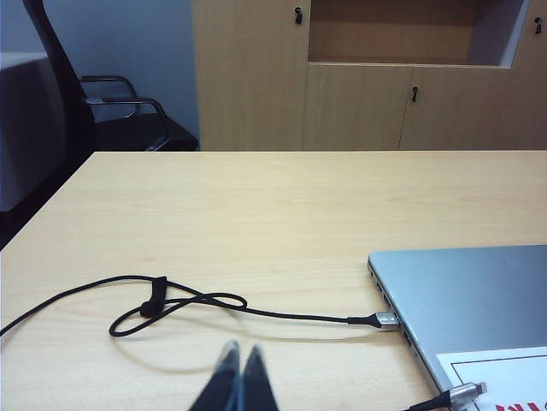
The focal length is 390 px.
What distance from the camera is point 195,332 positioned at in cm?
31.7

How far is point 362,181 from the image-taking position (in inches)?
24.27

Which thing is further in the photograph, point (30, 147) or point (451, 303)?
point (30, 147)

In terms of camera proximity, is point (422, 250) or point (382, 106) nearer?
point (422, 250)

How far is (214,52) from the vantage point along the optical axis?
5.706 ft

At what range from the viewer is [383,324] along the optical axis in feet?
1.031

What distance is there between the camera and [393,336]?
1.046ft

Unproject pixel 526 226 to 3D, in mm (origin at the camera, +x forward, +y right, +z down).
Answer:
(499, 315, 26)

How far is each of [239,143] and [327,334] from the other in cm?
169.4

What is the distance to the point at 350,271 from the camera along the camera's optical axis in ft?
1.302

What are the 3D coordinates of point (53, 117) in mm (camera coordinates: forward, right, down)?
(2032, -1184, -462)

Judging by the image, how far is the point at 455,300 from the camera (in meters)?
0.329

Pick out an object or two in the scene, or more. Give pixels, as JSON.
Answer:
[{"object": "black cable", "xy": [170, 302]}]

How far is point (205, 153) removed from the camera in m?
0.708

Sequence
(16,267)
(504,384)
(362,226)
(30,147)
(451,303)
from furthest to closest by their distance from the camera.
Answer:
(30,147)
(362,226)
(16,267)
(451,303)
(504,384)

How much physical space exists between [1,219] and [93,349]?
1.716 metres

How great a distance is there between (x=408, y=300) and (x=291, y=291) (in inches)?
4.15

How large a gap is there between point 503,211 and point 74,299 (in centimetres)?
53.0
